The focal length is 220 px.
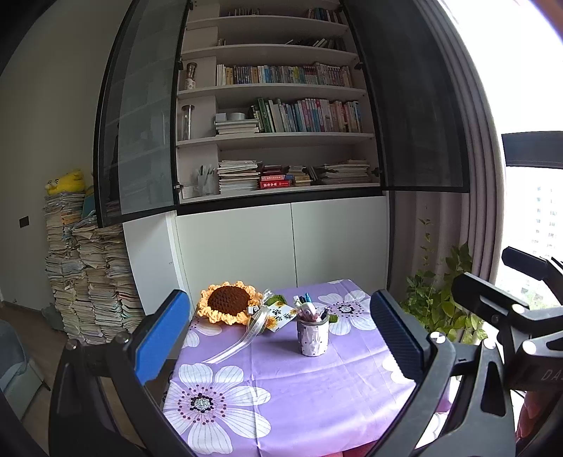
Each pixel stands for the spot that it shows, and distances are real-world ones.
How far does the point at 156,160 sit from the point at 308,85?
81.3 centimetres

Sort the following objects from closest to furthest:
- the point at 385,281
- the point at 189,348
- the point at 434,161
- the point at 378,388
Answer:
the point at 378,388 → the point at 189,348 → the point at 434,161 → the point at 385,281

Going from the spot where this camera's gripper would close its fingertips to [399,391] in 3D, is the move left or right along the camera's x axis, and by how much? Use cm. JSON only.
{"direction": "right", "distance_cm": 22.1}

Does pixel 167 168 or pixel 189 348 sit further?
pixel 167 168

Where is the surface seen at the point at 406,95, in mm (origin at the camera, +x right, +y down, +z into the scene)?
(577, -625, 741)

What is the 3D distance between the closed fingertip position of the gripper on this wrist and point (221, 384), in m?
0.38

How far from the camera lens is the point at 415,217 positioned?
0.93 meters

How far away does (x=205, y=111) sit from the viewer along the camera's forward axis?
89.5cm

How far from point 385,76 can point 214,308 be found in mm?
1290

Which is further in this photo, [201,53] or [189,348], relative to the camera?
[201,53]

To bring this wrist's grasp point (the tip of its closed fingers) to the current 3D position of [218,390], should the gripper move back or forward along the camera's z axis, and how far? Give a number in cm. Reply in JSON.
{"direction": "forward", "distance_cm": 20.1}

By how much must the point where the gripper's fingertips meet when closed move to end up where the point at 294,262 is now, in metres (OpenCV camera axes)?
(0.057, 0.119, 0.878)

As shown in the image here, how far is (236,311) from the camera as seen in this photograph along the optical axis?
58.1 centimetres

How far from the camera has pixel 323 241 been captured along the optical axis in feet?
3.34

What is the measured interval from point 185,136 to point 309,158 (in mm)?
732

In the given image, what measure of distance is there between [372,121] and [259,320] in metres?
1.09

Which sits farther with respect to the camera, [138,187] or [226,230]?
[226,230]

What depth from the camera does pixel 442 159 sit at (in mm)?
652

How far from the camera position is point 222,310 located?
1.890ft

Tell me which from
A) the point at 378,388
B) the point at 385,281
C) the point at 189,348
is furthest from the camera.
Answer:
the point at 385,281

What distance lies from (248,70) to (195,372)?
1.36 metres

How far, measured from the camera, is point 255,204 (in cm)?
94.7

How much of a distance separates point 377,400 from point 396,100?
1.16 m

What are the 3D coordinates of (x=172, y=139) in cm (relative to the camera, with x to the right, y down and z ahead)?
(-49.4, -40.4, 82.0)

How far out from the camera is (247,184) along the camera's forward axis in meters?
0.97

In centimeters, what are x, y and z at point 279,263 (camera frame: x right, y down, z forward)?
(-1.5, 15.5, 99.4)

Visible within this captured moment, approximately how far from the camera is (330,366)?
1.276 feet
